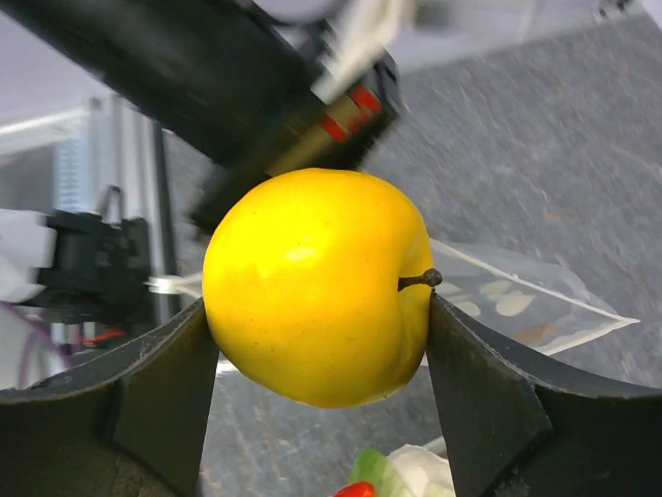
Estimate depth: the spot at [474, 339].
A. 0.10 m
B. 0.47 m
C. 0.17 m
D. 0.28 m
A. 0.10 m

Relative to the camera, is the spot at [417, 469] nearer than the spot at [385, 382]?
A. No
B. Yes
A. No

depth of the spot at [503, 26]
A. 0.62 m
B. 1.14 m
A. 0.62 m

Tell me the distance between the camera and the spot at [252, 292].
A. 0.07 m
B. 0.11 m
C. 0.17 m
D. 0.04 m
B. 0.11 m

Find the real distance, not the image one, between the spot at [503, 26] and the spot at [417, 469].
A. 0.65 m
B. 0.38 m
C. 0.22 m
D. 0.13 m
A. 0.65 m

How much distance separates the camera from the spot at [17, 48]?
A. 0.71 m
B. 0.49 m
B. 0.49 m

